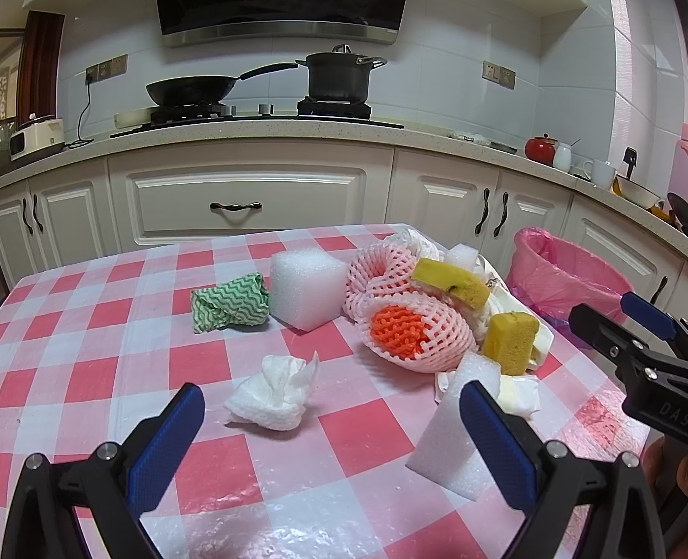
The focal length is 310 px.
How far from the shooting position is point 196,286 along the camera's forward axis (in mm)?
362

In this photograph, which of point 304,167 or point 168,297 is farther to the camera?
point 304,167

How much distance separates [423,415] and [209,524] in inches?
7.15

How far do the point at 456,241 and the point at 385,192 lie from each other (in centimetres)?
24.4

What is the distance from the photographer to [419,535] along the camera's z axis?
0.456ft

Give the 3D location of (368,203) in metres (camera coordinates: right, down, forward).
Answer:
(0.060, -0.186, 0.736)

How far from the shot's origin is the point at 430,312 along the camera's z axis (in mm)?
226

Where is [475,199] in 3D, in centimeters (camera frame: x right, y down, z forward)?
(34.9, -21.5, 74.6)

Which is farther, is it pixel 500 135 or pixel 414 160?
pixel 500 135

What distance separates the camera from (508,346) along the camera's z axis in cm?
24.3

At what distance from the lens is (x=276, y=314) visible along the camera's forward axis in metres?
0.31

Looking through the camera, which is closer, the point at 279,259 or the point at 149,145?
the point at 279,259

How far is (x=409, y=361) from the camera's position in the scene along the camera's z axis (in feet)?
0.74

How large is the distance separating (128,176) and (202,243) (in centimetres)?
40.6

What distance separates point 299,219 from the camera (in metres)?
0.74

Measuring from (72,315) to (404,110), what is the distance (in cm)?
128.0

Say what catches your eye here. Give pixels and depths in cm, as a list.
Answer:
- crumpled tissue (274, 395): 19.1 cm

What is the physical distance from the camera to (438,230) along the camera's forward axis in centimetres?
78.5
